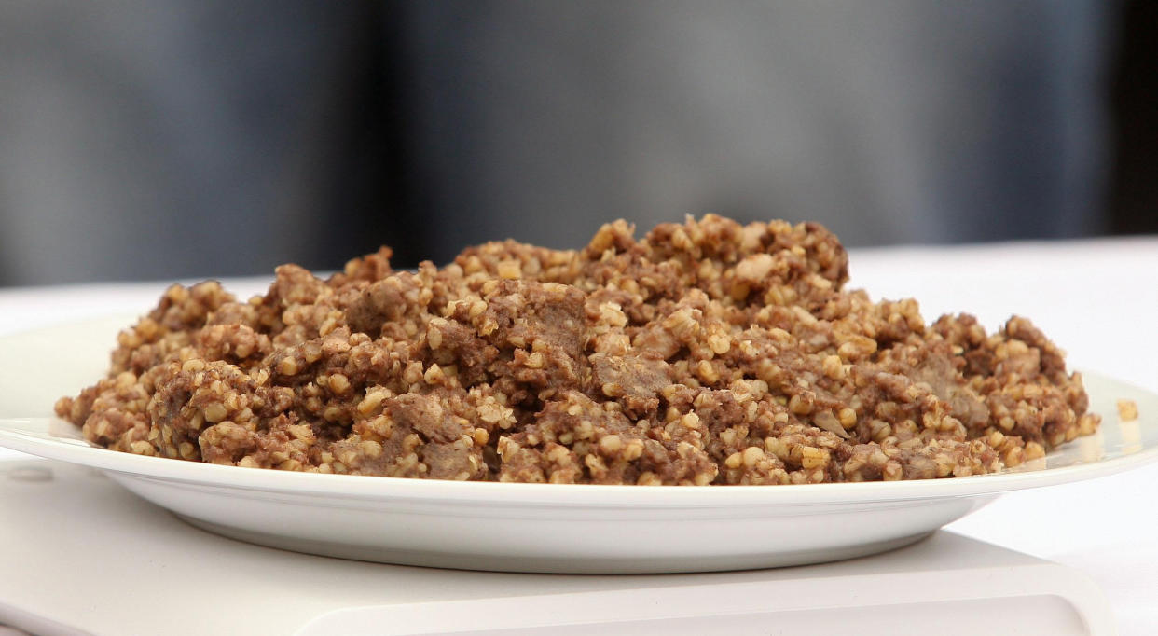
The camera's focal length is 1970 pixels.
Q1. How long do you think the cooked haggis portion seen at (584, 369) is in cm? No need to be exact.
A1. 20

